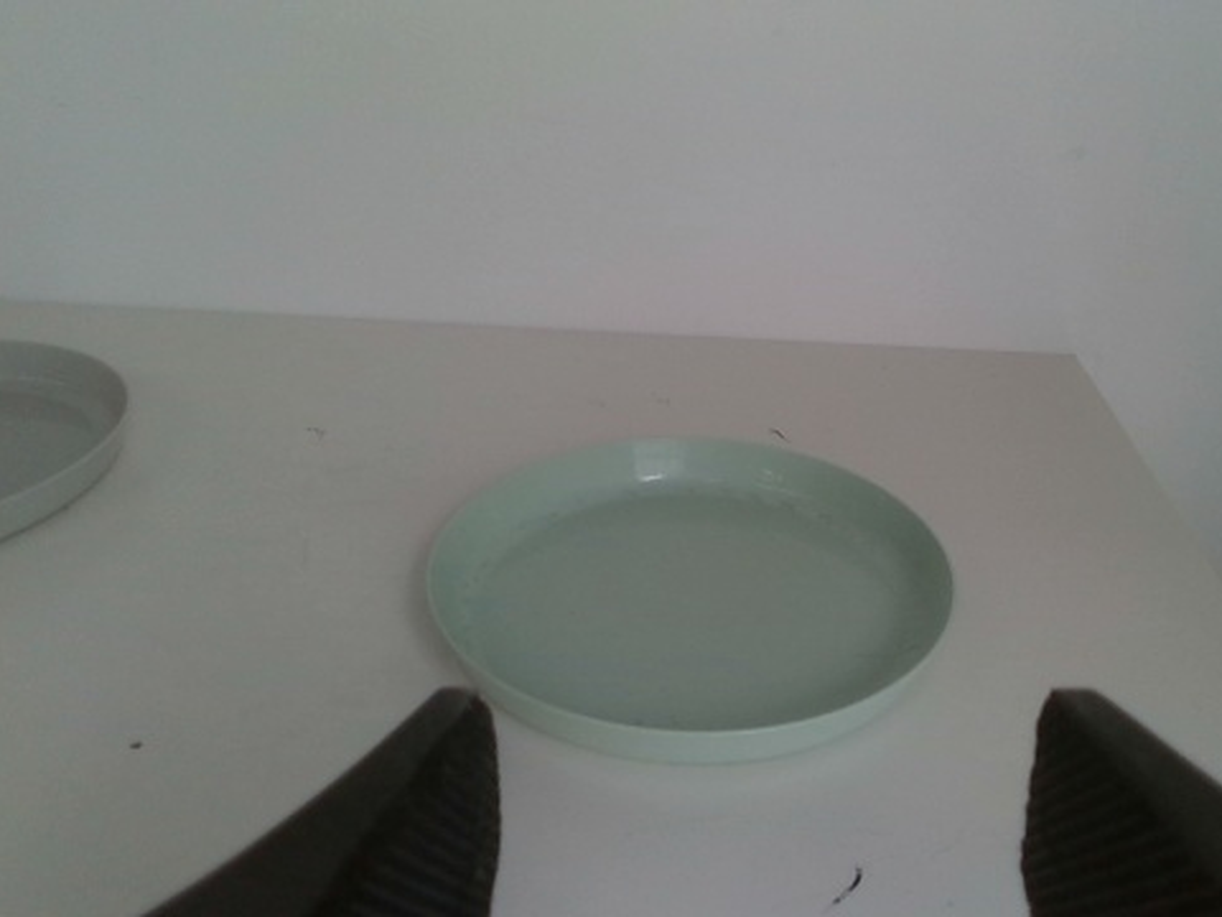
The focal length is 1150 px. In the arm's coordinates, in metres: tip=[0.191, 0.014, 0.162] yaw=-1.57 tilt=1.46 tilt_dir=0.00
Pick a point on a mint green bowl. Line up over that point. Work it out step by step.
Mint green bowl: at (691, 599)
Where the gripper would land: below the image
Error right in the image ≈ -0.009 m
Error up in the image ≈ 0.262 m
Image right, in the arm's axes = (cos(yaw), sin(yaw)) = (cos(-1.57), sin(-1.57)) = (0.001, -1.000)
Image up, in the arm's axes = (-sin(yaw), cos(yaw)) = (1.000, 0.001)
Move = error right * image right + error up * image up = -0.009 * (0.001, -1.000) + 0.262 * (1.000, 0.001) = (0.262, 0.009) m
Goal = tip + move = (0.191, 0.014) + (0.262, 0.009) = (0.453, 0.023) m
Length of the move = sqrt(0.262^2 + 0.009^2) = 0.262 m
Lined up already (within 0.02 m)? 0.262 >= 0.02, so no
